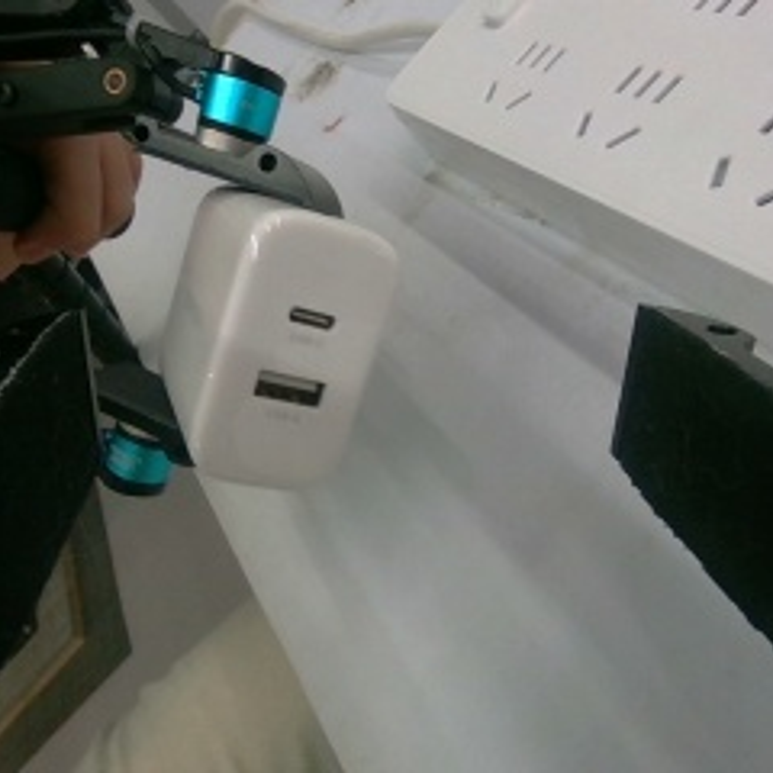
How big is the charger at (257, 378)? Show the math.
True size ≈ 4.7 cm
Opposite edges: (228, 478), (308, 209)
Apparent size = √((308 − 228)² + (478 − 209)²) = 281 px
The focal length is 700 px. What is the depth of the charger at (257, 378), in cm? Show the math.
Distance from the camera = focal length × true size / apparent size = 700 × 4.7 / 281 = 11.7 cm
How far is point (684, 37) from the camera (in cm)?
16.4
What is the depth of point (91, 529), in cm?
160.7
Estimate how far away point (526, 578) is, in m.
0.158
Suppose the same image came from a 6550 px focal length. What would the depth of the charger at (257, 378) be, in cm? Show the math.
Distance from the camera = focal length × true size / apparent size = 6550 × 4.7 / 281 = 109.6 cm
